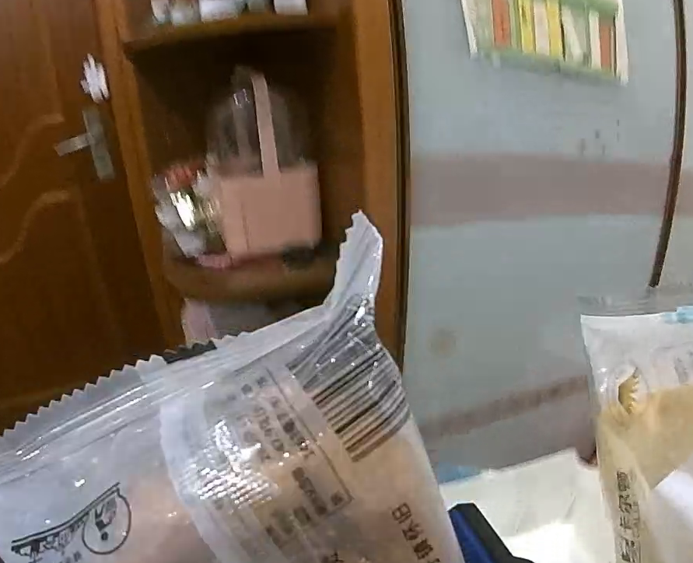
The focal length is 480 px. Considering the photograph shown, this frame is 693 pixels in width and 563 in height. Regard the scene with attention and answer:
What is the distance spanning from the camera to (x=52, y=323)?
46.74 inches

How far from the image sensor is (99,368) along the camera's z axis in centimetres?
129.3

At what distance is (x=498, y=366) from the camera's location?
3.053ft

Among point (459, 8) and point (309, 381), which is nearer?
point (309, 381)

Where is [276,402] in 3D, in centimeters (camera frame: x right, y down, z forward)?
(-1.1, 1.9, 7.4)

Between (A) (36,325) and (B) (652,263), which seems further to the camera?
(A) (36,325)

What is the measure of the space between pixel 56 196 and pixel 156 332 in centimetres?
50.4

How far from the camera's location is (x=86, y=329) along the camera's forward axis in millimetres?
1234

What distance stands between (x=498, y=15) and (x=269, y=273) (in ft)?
1.87

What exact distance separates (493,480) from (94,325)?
1238mm

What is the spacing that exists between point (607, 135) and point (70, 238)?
1.28 meters

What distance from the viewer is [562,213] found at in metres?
0.82

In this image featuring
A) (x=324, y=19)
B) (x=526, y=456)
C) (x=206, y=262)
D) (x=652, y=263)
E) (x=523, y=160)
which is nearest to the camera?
(x=324, y=19)

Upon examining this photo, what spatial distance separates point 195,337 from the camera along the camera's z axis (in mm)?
1030

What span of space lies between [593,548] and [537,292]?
607 mm

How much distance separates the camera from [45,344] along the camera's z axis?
1198 mm

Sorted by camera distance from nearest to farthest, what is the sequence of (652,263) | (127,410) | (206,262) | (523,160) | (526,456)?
(127,410), (523,160), (206,262), (652,263), (526,456)

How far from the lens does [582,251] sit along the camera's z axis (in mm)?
883

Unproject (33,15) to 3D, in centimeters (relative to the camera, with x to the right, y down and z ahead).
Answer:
(-70.6, -71.5, 86.6)

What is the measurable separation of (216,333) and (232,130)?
465 mm

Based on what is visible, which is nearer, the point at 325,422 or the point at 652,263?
the point at 325,422

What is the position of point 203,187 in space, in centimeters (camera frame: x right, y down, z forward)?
(-30.4, -21.5, 100.6)

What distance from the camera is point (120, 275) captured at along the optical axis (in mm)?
1216
